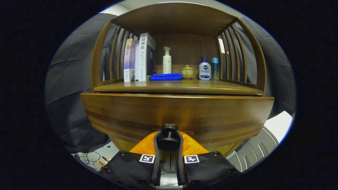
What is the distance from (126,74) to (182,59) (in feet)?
1.08

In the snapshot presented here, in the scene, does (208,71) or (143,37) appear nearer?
(143,37)

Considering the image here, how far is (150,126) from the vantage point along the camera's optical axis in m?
0.16

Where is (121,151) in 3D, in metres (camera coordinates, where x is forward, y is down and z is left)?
(0.067, 0.068, 0.055)

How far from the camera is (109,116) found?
0.564ft

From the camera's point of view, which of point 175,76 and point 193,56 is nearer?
point 175,76

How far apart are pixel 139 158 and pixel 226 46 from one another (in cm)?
56.7

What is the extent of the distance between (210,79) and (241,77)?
6.69 inches

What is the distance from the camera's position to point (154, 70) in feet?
1.51

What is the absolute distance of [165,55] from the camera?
1.235ft

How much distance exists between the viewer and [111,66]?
276 mm

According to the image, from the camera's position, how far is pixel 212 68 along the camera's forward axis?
1.269 feet

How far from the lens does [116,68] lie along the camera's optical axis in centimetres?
31.5

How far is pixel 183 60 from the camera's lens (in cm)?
45.9

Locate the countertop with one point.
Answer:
[180,86]

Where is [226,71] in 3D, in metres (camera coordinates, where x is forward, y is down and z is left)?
(0.371, -0.164, -0.293)

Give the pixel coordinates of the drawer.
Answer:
(177, 113)

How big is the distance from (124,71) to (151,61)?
0.487 ft

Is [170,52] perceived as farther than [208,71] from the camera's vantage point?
Yes
